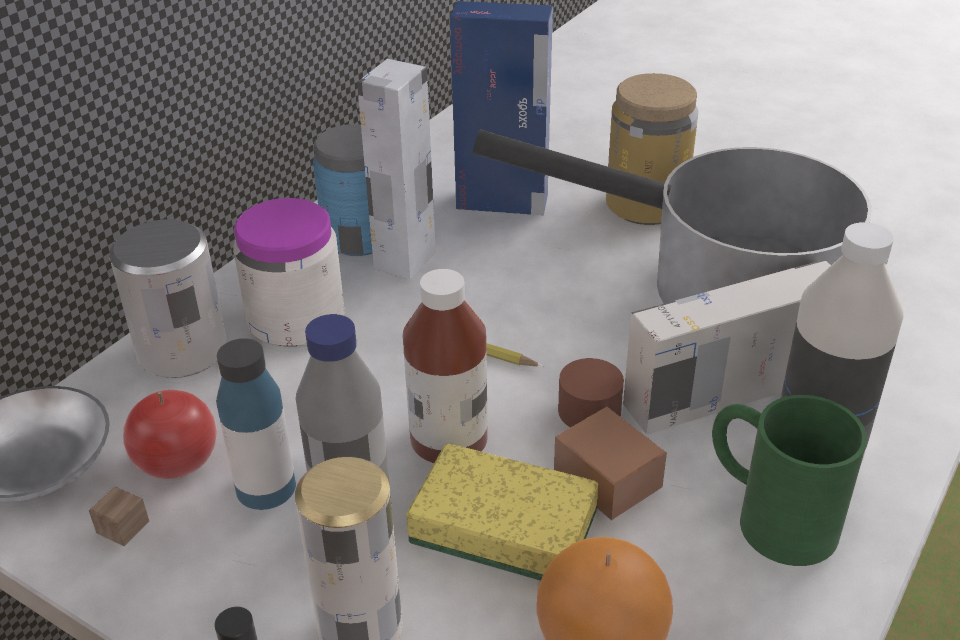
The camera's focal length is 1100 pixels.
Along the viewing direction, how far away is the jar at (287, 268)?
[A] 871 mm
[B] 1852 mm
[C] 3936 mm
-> [A] 871 mm
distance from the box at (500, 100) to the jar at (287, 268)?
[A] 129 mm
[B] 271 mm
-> [B] 271 mm
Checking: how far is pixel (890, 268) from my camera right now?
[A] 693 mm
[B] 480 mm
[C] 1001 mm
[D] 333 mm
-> [C] 1001 mm
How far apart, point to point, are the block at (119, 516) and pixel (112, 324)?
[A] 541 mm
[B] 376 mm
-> [B] 376 mm
